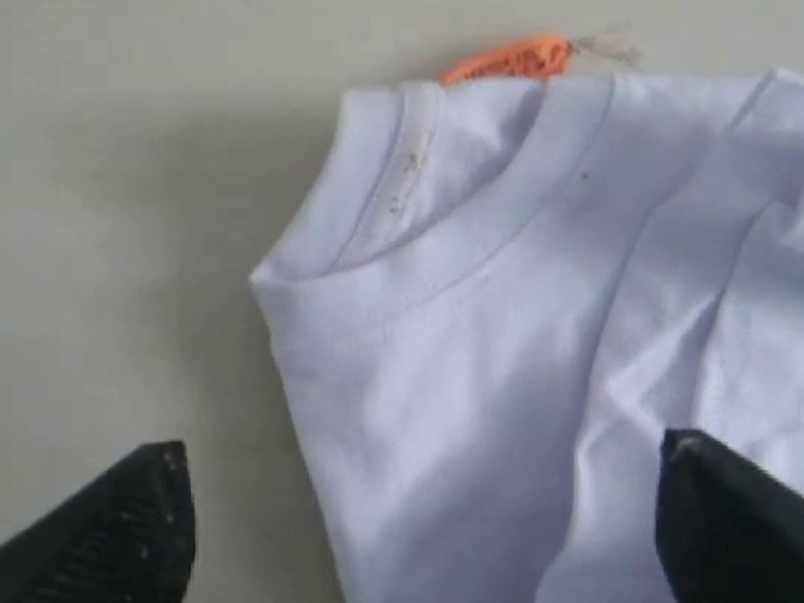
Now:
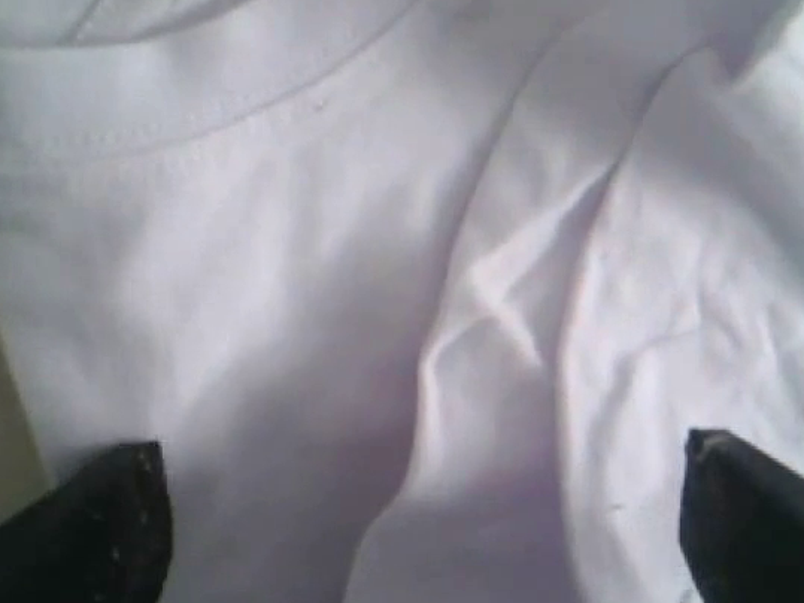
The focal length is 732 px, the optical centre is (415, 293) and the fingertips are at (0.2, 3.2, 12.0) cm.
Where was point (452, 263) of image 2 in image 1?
[592, 378]
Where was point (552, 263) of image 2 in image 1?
[678, 372]
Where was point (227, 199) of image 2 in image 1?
[429, 347]
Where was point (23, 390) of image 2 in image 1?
[312, 478]
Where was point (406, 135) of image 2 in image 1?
[549, 290]
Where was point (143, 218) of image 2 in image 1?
[378, 366]
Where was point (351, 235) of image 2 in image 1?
[516, 363]
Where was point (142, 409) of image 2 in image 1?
[381, 489]
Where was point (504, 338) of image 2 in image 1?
[639, 432]
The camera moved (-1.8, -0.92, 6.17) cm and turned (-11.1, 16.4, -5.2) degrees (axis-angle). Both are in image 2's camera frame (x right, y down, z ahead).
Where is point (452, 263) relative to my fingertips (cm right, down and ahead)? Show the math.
Match in image 1: (592, 378)
Lens distortion: small
With the camera's turn undone = (592, 378) rotated by (11.1, -16.4, 5.2) degrees = (377, 240)
Parallax in x = 377 - 452 = -75 px
Pixels from centre = 377 - 415 = -38 px
Depth = (focal length * move right - pixels from centre * move ahead) / parallax = (732 * (-1.8) - (-38) * 6.17) / (-75) = (-1317.6 - (-234.46)) / (-75) = -1083.14 / (-75) = 14.4 cm
Right of the camera = (x - centre x) * depth / focal length = (452 - 415) * 14.4 / 732 = 0.7 cm
Down from the camera = (y - centre y) * depth / focal length = (263 - 293) * 14.4 / 732 = -0.6 cm
From the fingertips = (right, down, depth) - fingertips = (0.7, -0.6, 14.4) - (0.2, 3.2, 12.0) = (0.5, -3.8, 2.4) cm
Is that point where the fingertips would close? no
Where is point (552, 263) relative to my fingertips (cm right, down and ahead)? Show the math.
Match in image 1: (678, 372)
Lens distortion: small
With the camera's turn undone = (678, 372) rotated by (11.1, -16.4, 5.2) degrees = (456, 241)
Parallax in x = 456 - 552 = -96 px
Pixels from centre = 456 - 415 = 41 px
Depth = (focal length * move right - pixels from centre * move ahead) / parallax = (732 * (-1.8) - 41 * 6.17) / (-96) = (-1317.6 - 252.97) / (-96) = -1570.57 / (-96) = 16.4 cm
Right of the camera = (x - centre x) * depth / focal length = (552 - 415) * 16.4 / 732 = 3.1 cm
Down from the camera = (y - centre y) * depth / focal length = (263 - 293) * 16.4 / 732 = -0.7 cm
From the fingertips = (right, down, depth) - fingertips = (3.1, -0.7, 16.4) - (0.2, 3.2, 12.0) = (2.9, -3.9, 4.4) cm
Is that point where the fingertips would close? no
